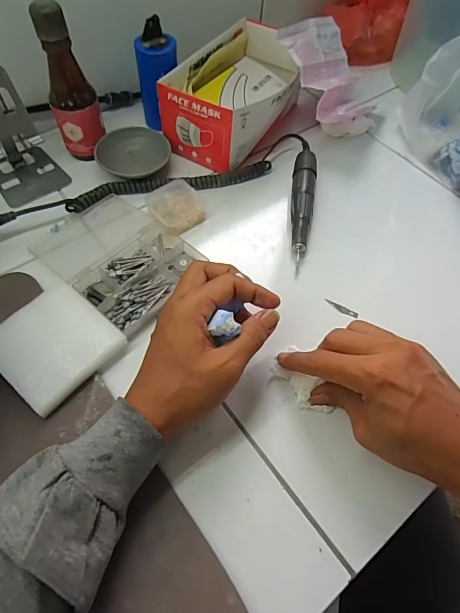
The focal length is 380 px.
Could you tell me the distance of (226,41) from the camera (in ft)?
1.670

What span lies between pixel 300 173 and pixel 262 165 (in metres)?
0.052

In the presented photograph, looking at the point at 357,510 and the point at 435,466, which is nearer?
the point at 435,466

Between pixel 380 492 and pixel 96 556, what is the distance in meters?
0.217

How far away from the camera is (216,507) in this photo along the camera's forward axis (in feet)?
0.975

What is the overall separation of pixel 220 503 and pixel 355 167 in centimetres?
44.9

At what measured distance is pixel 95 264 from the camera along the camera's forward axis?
15.31 inches

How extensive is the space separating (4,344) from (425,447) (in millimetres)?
345

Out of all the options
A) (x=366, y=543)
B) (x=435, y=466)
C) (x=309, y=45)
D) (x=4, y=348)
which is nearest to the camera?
(x=435, y=466)

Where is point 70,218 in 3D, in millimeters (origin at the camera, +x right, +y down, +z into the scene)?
(-178, -99, 431)

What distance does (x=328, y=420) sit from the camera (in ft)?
1.106

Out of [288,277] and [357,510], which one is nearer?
[357,510]

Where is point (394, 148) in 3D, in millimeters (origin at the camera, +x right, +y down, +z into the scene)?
(230, -221, 538)

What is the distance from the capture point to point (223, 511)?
0.296 metres

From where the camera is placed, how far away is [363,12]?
60.6 cm

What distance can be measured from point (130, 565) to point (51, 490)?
0.297ft

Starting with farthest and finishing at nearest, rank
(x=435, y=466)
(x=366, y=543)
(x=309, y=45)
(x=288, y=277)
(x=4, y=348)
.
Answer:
(x=309, y=45)
(x=288, y=277)
(x=4, y=348)
(x=366, y=543)
(x=435, y=466)

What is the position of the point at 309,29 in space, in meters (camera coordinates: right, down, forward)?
(0.104, -0.363, 0.506)

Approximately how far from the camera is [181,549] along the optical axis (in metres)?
0.282

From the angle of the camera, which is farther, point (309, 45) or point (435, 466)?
point (309, 45)

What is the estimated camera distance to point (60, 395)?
0.320 m

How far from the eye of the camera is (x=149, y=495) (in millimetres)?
298

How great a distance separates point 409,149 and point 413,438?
42.9 cm
